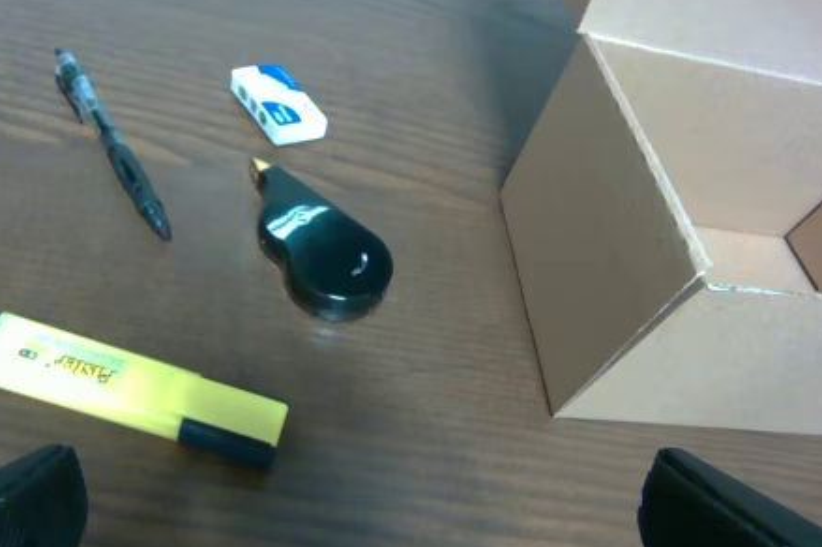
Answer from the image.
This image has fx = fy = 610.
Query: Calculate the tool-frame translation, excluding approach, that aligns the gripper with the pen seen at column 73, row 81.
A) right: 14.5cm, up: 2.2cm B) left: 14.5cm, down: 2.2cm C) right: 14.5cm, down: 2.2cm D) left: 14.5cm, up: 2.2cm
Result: D) left: 14.5cm, up: 2.2cm
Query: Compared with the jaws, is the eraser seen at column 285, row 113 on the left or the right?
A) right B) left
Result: B) left
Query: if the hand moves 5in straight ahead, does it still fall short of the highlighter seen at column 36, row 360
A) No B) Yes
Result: A) No
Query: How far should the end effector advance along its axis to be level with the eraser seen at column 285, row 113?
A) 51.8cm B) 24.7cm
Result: B) 24.7cm
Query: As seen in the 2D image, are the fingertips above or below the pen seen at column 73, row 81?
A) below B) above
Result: A) below
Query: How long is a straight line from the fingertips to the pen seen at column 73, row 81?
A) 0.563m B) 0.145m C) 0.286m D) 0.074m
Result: C) 0.286m
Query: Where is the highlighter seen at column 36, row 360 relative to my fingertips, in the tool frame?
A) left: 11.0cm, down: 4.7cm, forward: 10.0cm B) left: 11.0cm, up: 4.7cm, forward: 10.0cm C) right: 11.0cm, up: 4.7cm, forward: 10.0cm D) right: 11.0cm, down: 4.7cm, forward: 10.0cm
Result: A) left: 11.0cm, down: 4.7cm, forward: 10.0cm
